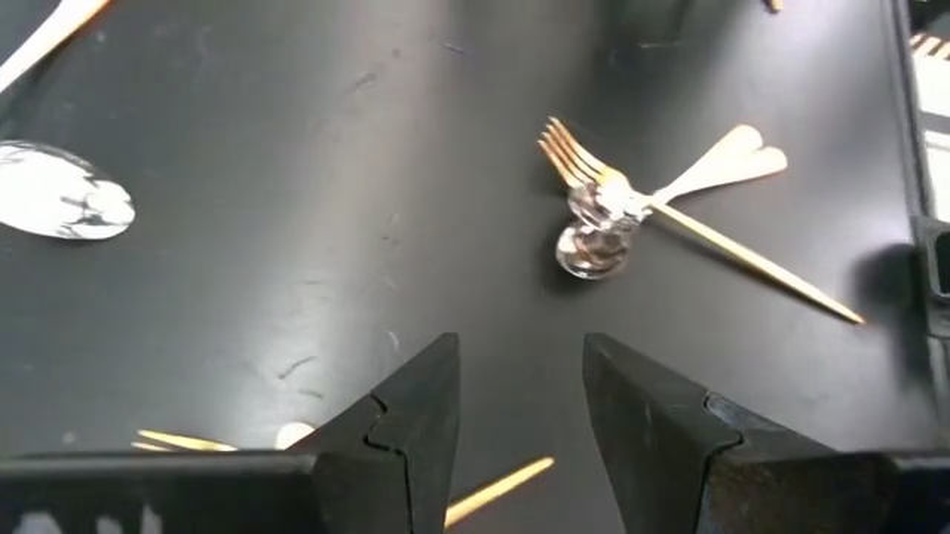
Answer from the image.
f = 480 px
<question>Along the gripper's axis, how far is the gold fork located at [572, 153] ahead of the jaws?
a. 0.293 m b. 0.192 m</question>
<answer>b. 0.192 m</answer>
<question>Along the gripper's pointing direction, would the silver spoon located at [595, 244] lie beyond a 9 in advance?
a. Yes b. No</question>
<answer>b. No</answer>
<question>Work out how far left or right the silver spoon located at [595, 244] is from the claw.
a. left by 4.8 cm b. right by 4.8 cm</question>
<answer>b. right by 4.8 cm</answer>
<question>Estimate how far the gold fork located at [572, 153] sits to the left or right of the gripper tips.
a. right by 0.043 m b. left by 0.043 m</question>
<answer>a. right by 0.043 m</answer>
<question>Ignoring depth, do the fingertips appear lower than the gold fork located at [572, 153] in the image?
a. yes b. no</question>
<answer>a. yes</answer>
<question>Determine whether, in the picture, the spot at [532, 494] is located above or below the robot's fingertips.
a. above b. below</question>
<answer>b. below</answer>
